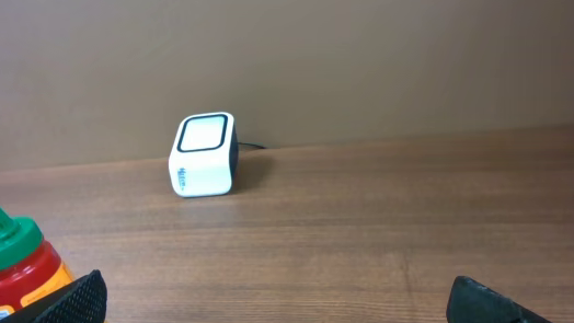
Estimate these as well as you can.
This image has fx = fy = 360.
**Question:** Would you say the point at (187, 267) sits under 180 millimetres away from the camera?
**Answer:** No

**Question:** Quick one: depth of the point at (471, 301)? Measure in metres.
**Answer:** 0.085 metres

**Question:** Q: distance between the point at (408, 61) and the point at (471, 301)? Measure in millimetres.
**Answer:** 531 millimetres

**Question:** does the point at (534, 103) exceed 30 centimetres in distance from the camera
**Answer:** Yes

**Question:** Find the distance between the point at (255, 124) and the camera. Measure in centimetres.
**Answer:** 62.6 centimetres

